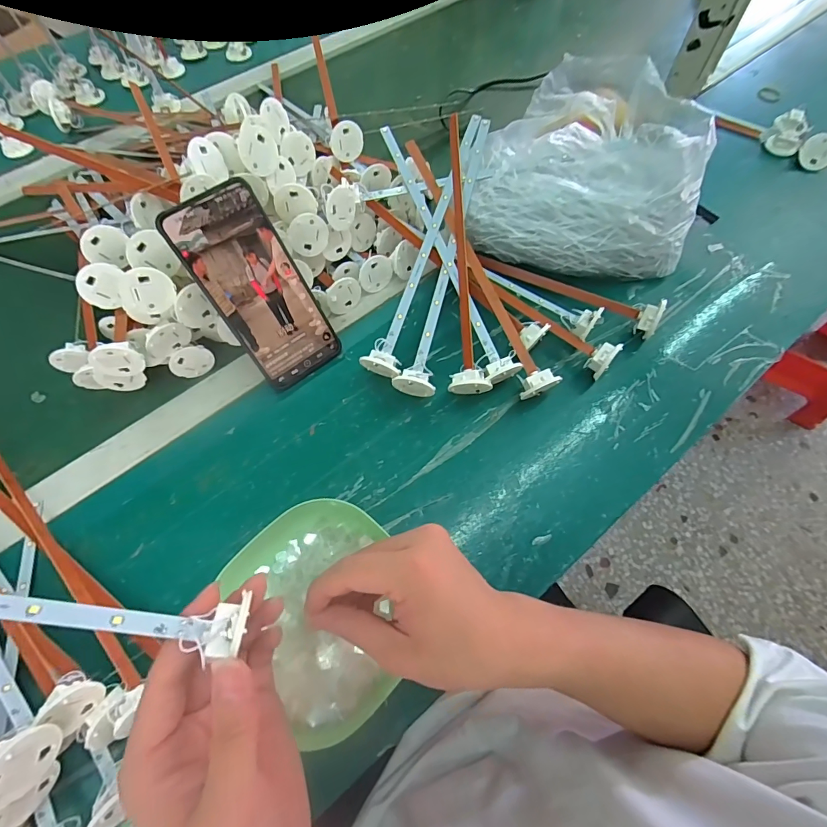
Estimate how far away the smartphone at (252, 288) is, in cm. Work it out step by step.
Edge pixels: (196, 196), (307, 377)
True size parallel to the image plane ≈ 18.3 cm
Size in pixels = sqrt((307 - 196)^2 + (377 - 196)^2) = 212 px
Focal length ≈ 420 px
Distance from the camera = focal length * true size / size in pixels = 420 * 18.3 / 212 = 36.3 cm
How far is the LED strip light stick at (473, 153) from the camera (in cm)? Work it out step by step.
Edge pixels: (470, 119), (412, 396)
True size parallel to the image plane ≈ 27.2 cm
Size in pixels = sqrt((470 - 412)^2 + (396 - 119)^2) = 283 px
Distance from the camera = focal length * true size / size in pixels = 420 * 27.2 / 283 = 40.4 cm
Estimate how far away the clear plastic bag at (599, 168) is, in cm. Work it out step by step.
Edge pixels: (482, 157), (711, 157)
True size parallel to the image plane ≈ 24.4 cm
Size in pixels = 711 - 482 = 229 px
Distance from the camera = focal length * true size / size in pixels = 420 * 24.4 / 229 = 44.8 cm
